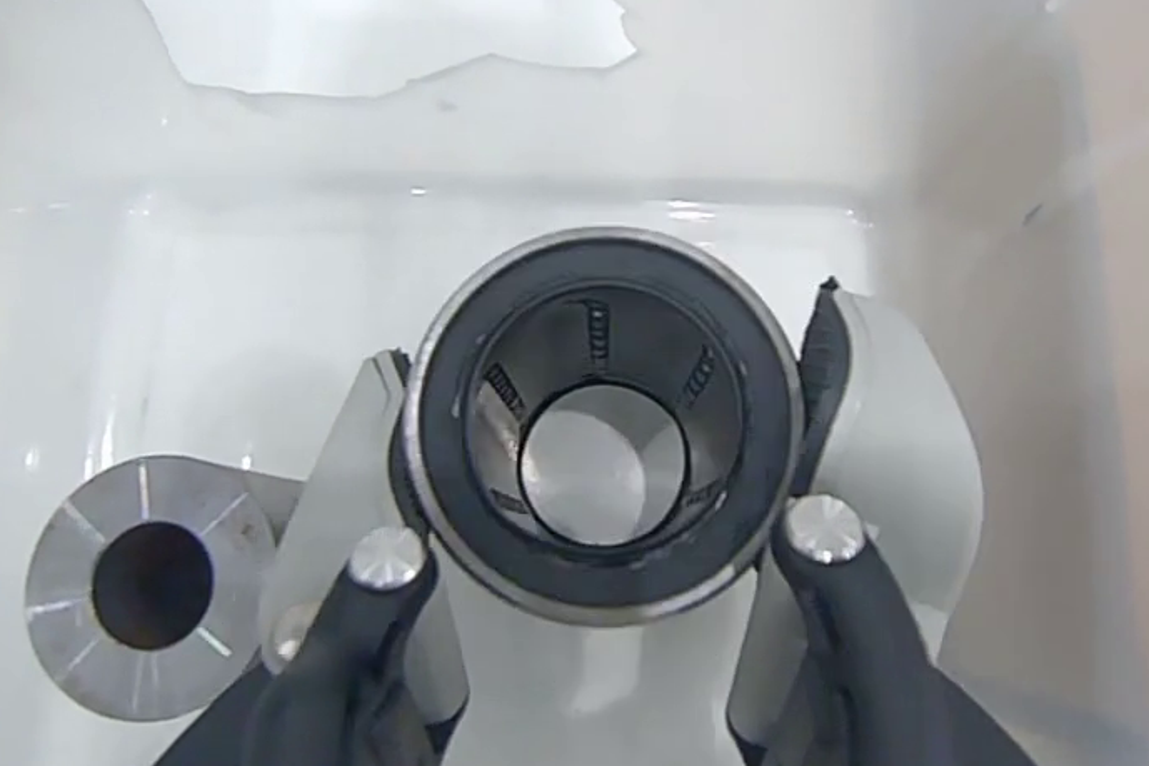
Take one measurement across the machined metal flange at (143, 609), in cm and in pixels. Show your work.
True span ≈ 3.8 cm
Edge pixels: (116, 718), (181, 456)
Span in the image = √((181 − 116)² + (718 − 456)²) = 270 px
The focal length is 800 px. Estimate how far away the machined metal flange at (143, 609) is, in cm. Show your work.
Distance = focal length × true span / span in the image = 800 × 3.8 / 270 = 11.3 cm
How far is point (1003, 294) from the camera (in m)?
0.135
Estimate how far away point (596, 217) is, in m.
0.182
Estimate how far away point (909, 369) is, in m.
0.105
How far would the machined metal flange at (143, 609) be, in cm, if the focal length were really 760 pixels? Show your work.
Distance = focal length × true span / span in the image = 760 × 3.8 / 270 = 10.7 cm
